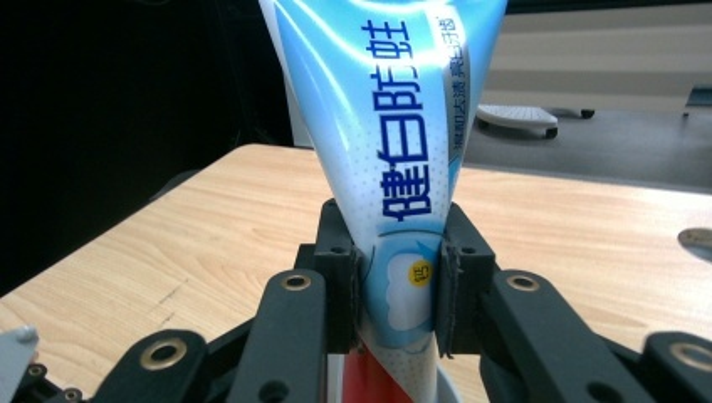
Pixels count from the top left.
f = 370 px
* **the blue-and-white toothpaste tube at 395,126 depth value:** 3.0in
* **real distance the blue-and-white toothpaste tube at 395,126 to the surface at 407,123:** 0.1in
* **the surface at 224,304 range from camera:** 11.4in
